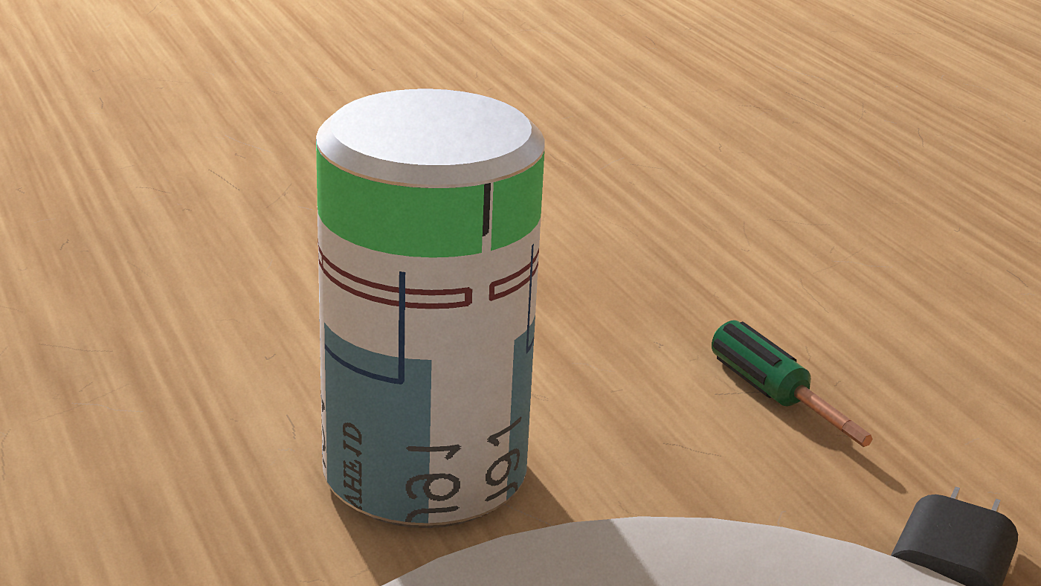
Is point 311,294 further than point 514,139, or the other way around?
point 311,294

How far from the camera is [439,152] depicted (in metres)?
0.426

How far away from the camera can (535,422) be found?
1.742ft

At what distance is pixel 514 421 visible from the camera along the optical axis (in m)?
0.471

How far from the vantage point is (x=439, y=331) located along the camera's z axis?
43.8 cm

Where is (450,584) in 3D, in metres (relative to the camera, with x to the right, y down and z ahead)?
(-0.020, 0.081, 0.431)

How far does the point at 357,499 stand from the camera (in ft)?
1.552

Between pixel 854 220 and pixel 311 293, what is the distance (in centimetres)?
24.8

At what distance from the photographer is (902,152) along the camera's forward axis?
2.497 feet

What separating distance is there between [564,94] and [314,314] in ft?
0.878

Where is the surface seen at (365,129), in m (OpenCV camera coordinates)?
(-0.044, -0.047, 0.438)

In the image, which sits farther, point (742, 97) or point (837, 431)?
point (742, 97)

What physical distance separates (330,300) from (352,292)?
0.041 feet

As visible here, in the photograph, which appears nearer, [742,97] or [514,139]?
[514,139]

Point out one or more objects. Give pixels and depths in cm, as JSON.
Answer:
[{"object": "screwdriver", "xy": [776, 374], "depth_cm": 54.1}]

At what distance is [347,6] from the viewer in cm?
92.5

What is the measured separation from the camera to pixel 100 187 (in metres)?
0.684

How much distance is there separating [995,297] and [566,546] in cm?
26.5
